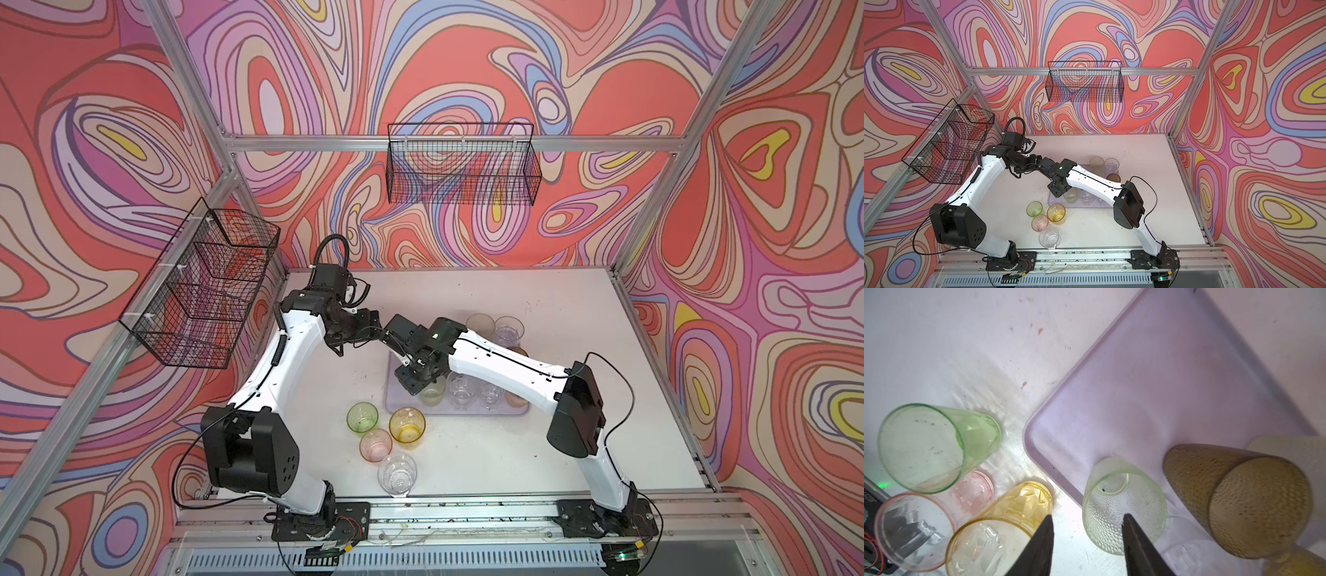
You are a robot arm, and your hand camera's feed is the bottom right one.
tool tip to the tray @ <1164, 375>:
7.1 inches
